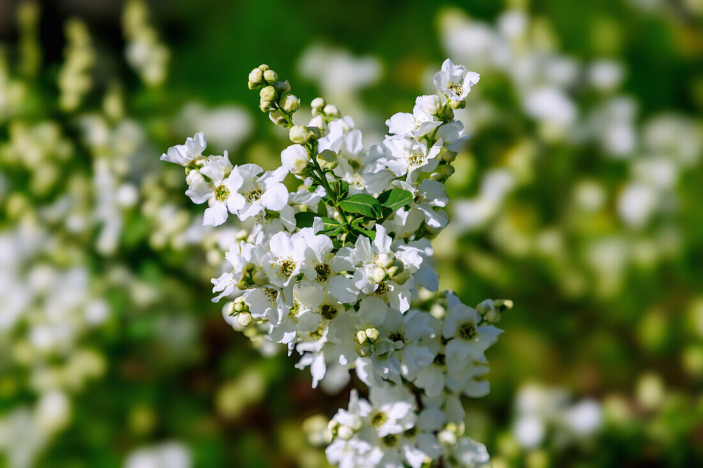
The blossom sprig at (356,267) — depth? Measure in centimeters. 34.3 centimeters
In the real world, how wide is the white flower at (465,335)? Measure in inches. 1.3 inches
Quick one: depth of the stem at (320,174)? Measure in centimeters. 36.0 centimeters
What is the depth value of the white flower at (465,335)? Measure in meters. 0.380 meters
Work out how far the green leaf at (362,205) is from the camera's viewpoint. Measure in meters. 0.353 meters
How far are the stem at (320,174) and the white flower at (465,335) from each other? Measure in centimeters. 10.2 centimeters
